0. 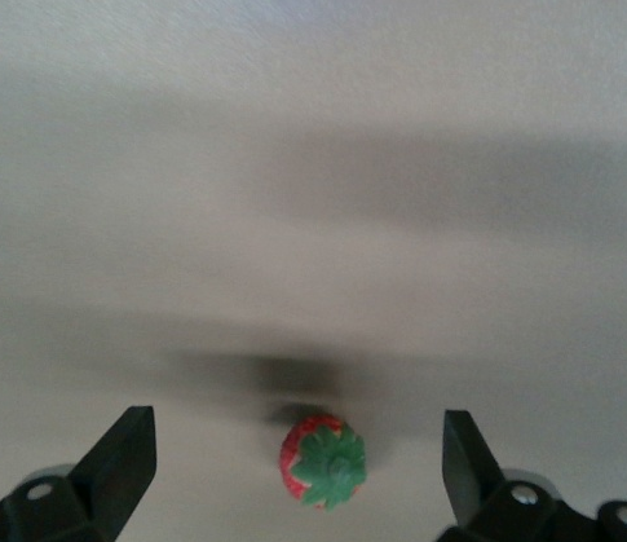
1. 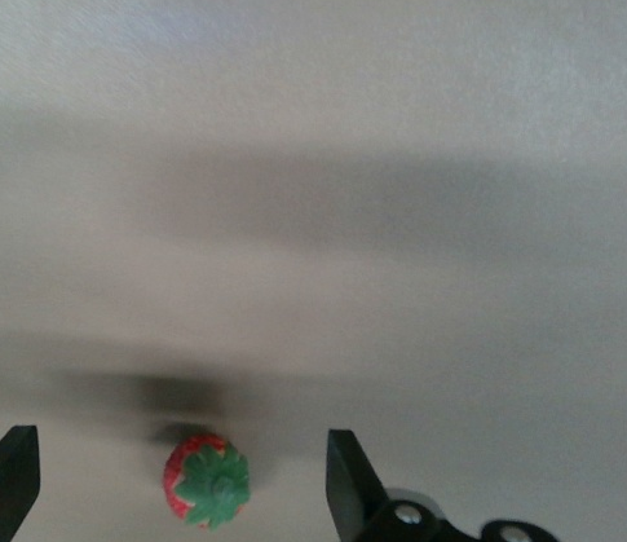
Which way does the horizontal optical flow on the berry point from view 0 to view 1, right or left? left
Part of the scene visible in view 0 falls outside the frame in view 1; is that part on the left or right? left
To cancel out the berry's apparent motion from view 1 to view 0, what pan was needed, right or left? right
